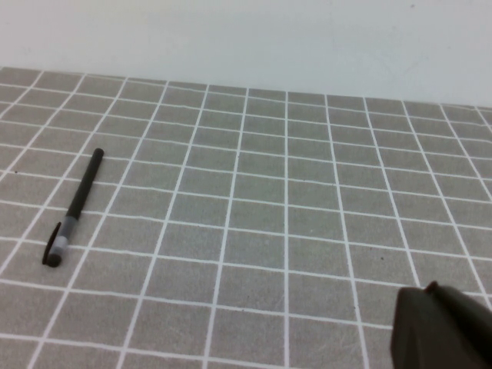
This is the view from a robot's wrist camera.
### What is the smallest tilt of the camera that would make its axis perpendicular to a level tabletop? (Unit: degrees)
53 degrees.

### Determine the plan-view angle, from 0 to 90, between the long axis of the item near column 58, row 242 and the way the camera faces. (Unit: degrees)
5 degrees.

